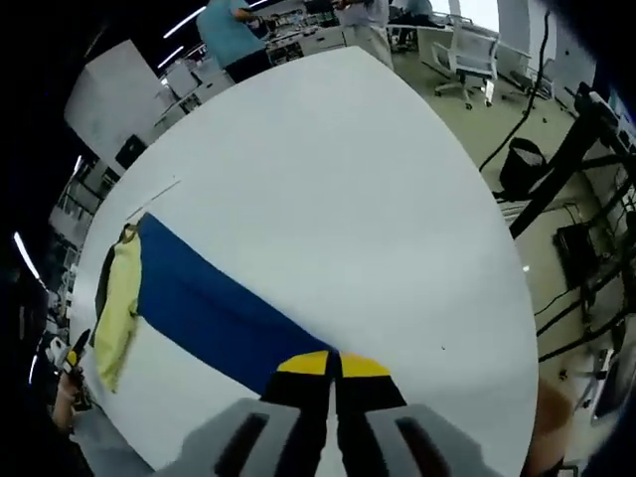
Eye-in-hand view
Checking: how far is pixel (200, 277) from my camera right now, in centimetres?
19
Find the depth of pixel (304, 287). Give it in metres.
0.16
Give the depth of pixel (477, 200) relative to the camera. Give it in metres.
0.15
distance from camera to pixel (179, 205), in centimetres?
27
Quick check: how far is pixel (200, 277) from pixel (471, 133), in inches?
74
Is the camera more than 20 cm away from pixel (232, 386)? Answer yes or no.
no
